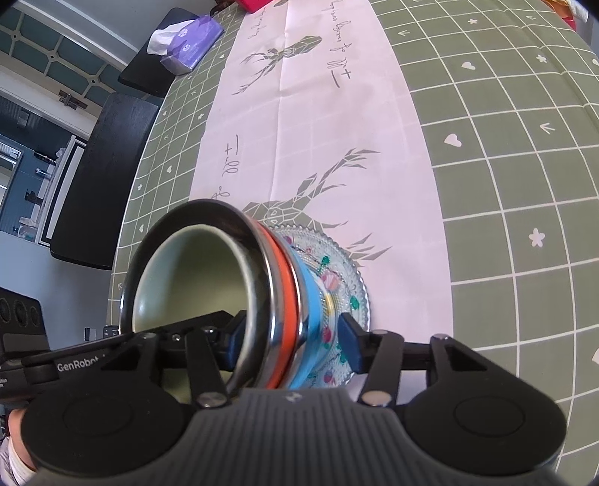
true distance the green grid tablecloth near (505, 168) to the purple tissue pack near (187, 45):
26.7 in
camera depth of the green grid tablecloth near (505, 168):
6.6 in
distance camera to the pink deer-print runner near (318, 112):
11.1 in
estimated depth of the purple tissue pack near (187, 45):
19.4 in
the surface at (311, 55) z-depth:
12.7 in
